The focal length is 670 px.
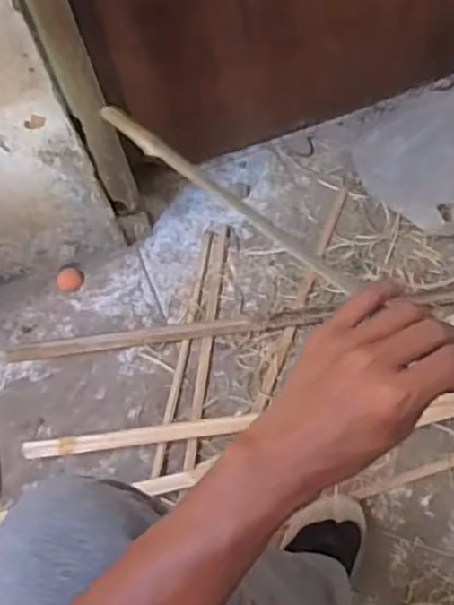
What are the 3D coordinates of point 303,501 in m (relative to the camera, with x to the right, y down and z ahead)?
(0.045, 0.114, 0.381)

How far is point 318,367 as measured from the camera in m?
0.384

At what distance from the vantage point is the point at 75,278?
3.679 ft

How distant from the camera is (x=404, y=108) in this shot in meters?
1.195

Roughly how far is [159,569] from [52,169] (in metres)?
0.711

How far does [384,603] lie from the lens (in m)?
0.793

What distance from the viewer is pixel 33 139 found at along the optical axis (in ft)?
3.023

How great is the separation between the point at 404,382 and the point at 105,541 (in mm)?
216

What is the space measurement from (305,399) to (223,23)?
780mm

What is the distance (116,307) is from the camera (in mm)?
1084

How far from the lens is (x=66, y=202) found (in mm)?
1023

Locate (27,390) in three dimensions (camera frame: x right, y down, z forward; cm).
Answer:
(-29.3, 13.1, 102.9)

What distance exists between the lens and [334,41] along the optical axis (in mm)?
1065

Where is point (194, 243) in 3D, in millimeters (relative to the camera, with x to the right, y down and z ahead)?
(-50, -98, 1122)

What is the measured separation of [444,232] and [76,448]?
63.6 centimetres

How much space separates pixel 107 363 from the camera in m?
1.028
